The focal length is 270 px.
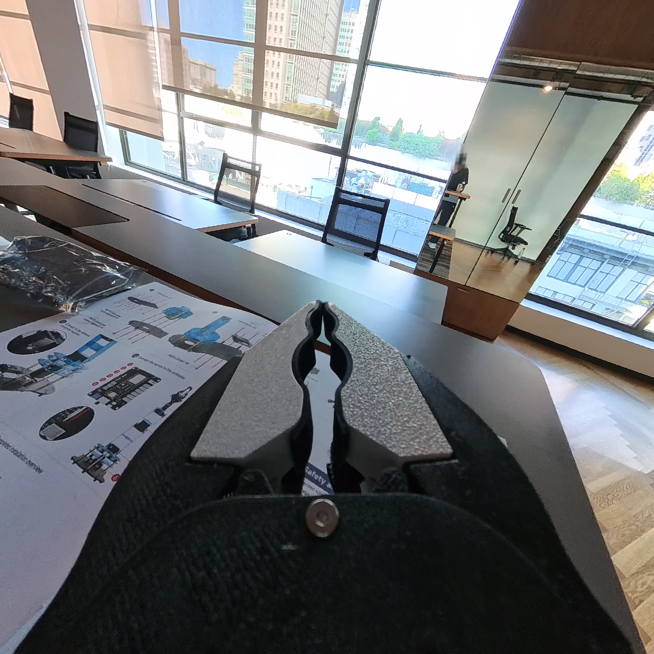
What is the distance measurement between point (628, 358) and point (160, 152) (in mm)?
6225

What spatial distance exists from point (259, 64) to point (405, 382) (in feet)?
13.904

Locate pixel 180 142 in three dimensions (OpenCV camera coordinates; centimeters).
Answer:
(-205.3, -259.4, 385.1)

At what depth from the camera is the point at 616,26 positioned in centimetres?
177.7

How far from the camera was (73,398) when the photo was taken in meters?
0.185

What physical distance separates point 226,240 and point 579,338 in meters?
3.330

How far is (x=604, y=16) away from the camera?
1779 mm

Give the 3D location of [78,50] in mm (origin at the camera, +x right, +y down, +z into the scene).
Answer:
(-3204, -3564, 3533)

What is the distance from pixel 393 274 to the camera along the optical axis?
171.8cm

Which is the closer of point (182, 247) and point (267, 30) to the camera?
point (182, 247)

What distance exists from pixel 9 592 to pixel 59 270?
283mm

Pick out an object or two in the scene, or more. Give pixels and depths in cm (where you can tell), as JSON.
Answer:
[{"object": "dark bag", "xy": [60, 272], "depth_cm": 28.3}, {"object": "mirrored cabinet", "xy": [524, 177], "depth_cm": 204.4}, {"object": "windows", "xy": [300, 141]}]

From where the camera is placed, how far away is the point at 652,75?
5.305 ft

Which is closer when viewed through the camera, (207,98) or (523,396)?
(523,396)

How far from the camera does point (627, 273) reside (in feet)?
8.310

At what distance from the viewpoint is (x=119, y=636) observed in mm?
38

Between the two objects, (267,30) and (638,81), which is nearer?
(638,81)

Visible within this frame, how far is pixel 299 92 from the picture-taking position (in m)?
3.010
